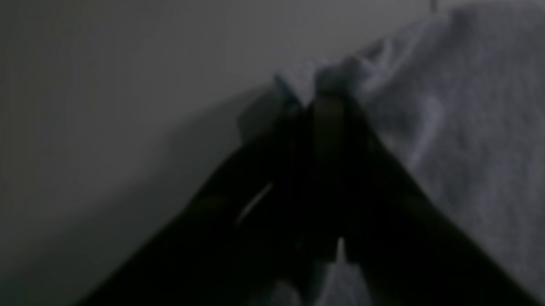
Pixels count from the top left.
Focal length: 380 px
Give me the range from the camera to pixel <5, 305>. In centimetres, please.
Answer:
around 11.1 centimetres
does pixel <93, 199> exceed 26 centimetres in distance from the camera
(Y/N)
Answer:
N
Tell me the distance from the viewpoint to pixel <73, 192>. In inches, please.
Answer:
around 4.3 inches
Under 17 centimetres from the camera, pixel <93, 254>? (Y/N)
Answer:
Y
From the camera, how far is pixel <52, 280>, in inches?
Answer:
around 4.4 inches
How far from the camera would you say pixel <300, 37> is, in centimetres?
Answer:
around 11.3 centimetres
